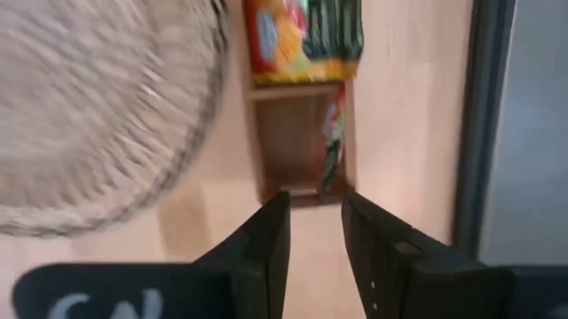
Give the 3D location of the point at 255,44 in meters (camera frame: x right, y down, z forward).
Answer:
(-0.020, -0.084, 0.212)

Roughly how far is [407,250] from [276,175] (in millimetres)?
187

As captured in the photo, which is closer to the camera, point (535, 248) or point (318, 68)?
point (318, 68)

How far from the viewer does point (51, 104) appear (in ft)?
0.787

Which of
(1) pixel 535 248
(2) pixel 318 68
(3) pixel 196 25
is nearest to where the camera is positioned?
(2) pixel 318 68

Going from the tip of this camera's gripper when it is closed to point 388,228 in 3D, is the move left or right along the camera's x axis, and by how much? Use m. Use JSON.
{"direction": "right", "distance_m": 0.017}

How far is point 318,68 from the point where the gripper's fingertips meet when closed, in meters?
0.120

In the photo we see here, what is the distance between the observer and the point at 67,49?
0.752 ft

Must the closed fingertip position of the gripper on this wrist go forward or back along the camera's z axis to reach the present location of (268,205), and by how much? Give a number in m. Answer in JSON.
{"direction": "back", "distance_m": 0.020}

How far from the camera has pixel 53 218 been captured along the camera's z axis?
0.264 meters

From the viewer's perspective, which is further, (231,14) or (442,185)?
(442,185)

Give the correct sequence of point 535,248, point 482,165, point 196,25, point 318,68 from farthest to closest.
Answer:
point 535,248 → point 482,165 → point 196,25 → point 318,68

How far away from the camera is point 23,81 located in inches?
9.21

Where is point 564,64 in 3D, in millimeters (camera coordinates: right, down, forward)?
(249, -83, 252)

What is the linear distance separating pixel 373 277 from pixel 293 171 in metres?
0.174

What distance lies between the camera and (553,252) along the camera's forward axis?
0.994 feet

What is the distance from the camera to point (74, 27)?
22.5cm

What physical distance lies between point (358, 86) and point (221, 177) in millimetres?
147

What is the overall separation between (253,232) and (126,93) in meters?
0.222

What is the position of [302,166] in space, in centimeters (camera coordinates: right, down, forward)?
(1.7, 0.7, 24.9)

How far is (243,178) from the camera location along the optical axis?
0.867 ft

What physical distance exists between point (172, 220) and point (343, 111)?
18.7 centimetres

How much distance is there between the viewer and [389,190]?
0.885 feet

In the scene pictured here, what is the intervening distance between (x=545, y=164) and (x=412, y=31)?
0.187 meters

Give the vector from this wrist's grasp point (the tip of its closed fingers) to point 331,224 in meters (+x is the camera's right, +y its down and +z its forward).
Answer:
(0.037, 0.045, 0.167)

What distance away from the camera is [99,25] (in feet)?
0.740

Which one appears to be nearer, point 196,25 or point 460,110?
point 196,25
